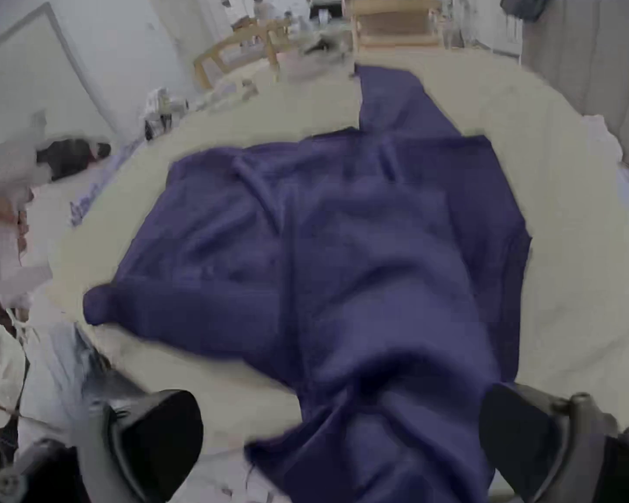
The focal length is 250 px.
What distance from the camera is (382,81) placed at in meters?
0.488

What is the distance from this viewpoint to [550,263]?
17.4 cm

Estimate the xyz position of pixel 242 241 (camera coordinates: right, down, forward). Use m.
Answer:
(-0.085, -0.012, 0.284)

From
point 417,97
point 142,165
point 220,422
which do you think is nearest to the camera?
point 220,422

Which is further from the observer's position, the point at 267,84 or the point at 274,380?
the point at 267,84

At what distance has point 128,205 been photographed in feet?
1.653

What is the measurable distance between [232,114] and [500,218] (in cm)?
68.3

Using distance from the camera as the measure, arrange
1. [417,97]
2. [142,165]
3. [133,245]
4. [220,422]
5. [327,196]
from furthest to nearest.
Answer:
[142,165] → [417,97] → [133,245] → [327,196] → [220,422]

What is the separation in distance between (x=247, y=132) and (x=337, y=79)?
0.306m

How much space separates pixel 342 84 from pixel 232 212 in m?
0.467

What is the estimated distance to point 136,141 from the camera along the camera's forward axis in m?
0.913

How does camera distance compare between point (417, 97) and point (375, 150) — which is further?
point (417, 97)

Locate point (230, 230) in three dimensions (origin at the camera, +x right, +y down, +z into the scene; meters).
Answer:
(-0.103, -0.026, 0.295)

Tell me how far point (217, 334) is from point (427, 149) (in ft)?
1.055

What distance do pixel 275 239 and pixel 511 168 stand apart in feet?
1.068

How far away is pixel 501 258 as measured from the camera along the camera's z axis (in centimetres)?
18.4

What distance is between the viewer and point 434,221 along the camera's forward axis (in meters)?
0.218

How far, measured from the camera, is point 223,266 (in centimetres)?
27.0

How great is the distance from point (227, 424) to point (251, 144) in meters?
0.452

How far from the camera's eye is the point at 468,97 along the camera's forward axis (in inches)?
15.33

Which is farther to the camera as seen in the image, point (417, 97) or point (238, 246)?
point (417, 97)

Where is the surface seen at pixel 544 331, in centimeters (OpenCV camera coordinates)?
(20.3, 6.9, 14.6)

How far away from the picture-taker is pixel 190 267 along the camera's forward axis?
28.4cm
